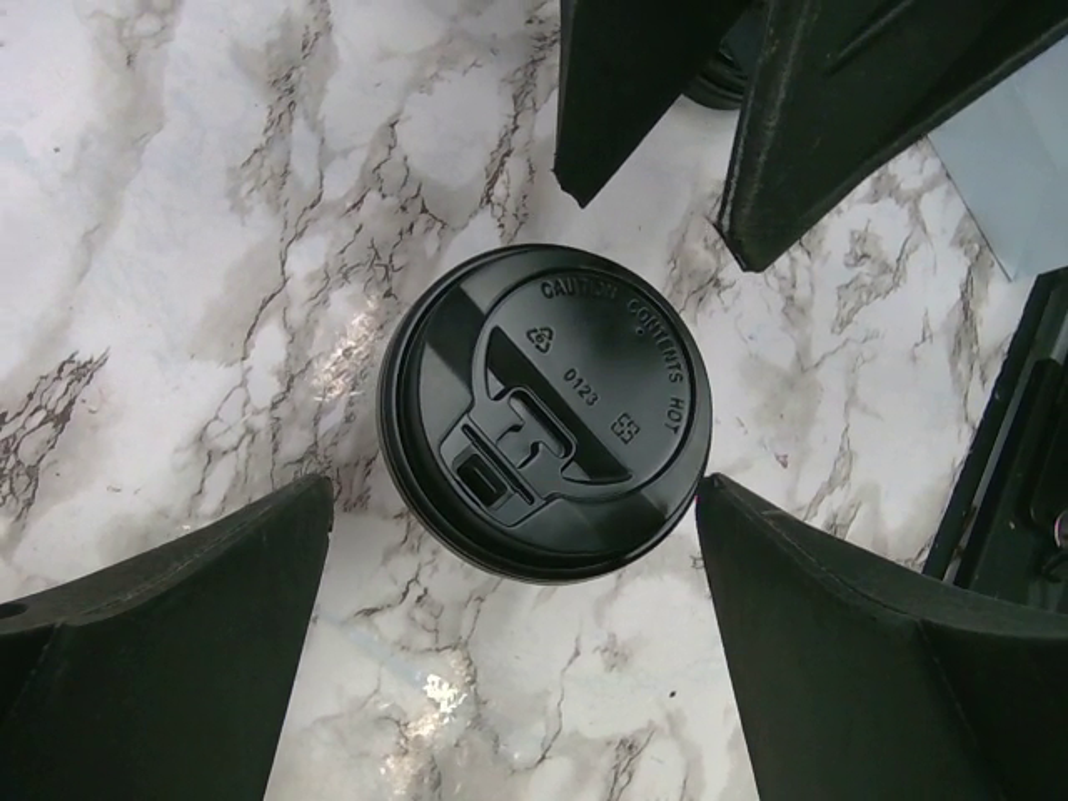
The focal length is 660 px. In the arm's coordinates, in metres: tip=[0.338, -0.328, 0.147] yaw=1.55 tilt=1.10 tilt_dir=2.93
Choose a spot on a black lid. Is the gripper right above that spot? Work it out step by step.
Black lid: pixel (546, 401)
Spot straight below the gripper: (509, 490)
Error right in the picture ≈ 0.011 m
Error up in the picture ≈ 0.021 m
Picture right, in the arm's axes = (cos(yaw), sin(yaw)) = (cos(1.55), sin(1.55)) = (0.021, 1.000)
Picture up, in the arm's axes = (-sin(yaw), cos(yaw)) = (-1.000, 0.021)
Move = error right · picture right + error up · picture up = 0.011 · (0.021, 1.000) + 0.021 · (-1.000, 0.021) = (-0.021, 0.011) m
New position = tip + move = (0.338, -0.328) + (-0.021, 0.011) = (0.317, -0.317) m
Length of the move = √((-0.021)² + 0.011²) = 0.024 m
Lined up (within 0.02 m)? 0.024 ≥ 0.02, so no
